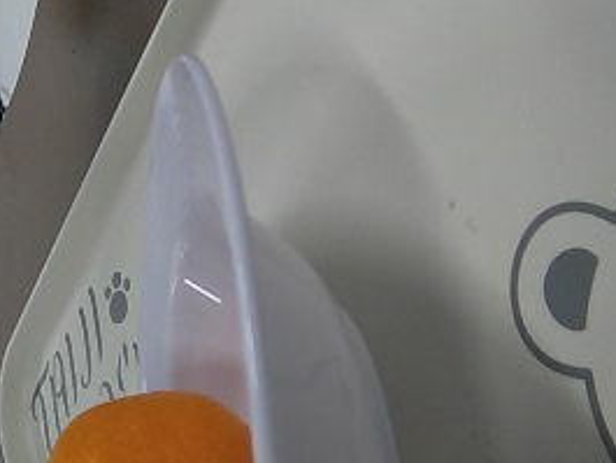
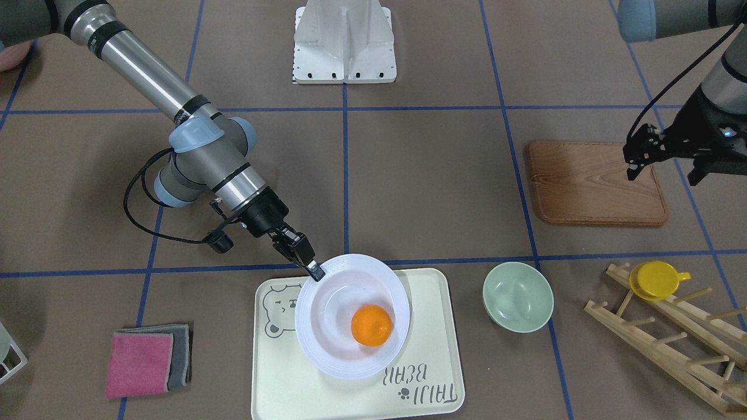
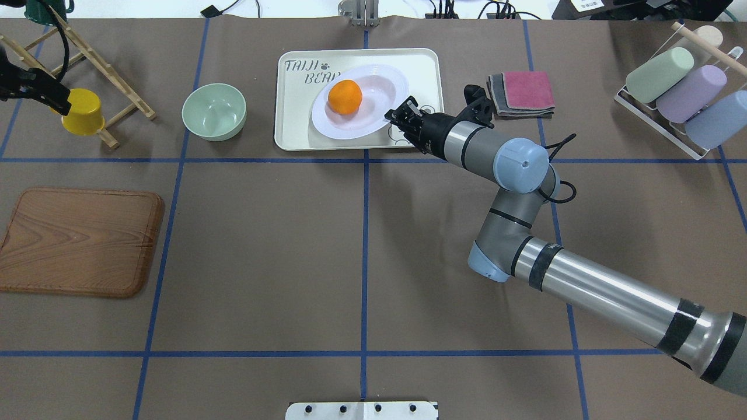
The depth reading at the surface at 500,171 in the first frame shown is 25 centimetres.
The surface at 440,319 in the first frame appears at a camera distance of 26 centimetres.
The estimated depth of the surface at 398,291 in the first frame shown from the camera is 27 centimetres.
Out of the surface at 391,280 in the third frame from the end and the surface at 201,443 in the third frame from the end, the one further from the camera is the surface at 391,280 in the third frame from the end.
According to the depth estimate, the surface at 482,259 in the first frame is 25 centimetres from the camera.
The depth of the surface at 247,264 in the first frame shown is 18 centimetres.
